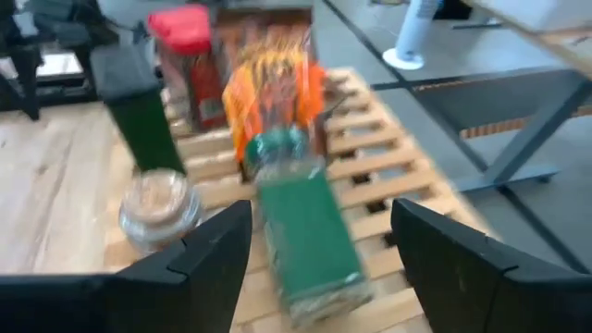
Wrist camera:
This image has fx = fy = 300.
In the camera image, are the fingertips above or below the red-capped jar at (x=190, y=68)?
Below

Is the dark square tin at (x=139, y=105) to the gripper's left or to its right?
Left

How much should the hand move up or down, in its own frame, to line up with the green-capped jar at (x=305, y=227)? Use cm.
Down 2.7 centimeters

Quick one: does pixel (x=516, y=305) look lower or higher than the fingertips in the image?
Lower

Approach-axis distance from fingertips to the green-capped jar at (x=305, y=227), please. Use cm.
About 3.7 centimeters

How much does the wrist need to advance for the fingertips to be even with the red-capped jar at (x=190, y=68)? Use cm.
About 12.7 centimeters

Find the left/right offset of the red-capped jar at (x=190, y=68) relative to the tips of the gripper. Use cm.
Left 8.3 centimeters

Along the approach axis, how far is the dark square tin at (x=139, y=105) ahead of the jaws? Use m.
About 0.073 meters

